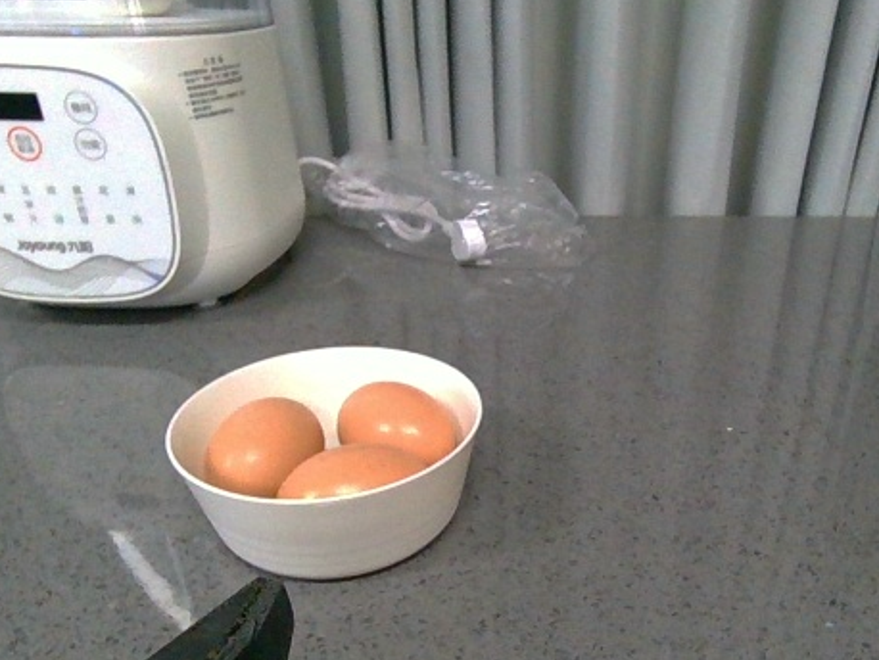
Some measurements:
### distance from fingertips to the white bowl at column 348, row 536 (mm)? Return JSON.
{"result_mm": 171}

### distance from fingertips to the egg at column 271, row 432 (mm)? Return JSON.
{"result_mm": 217}

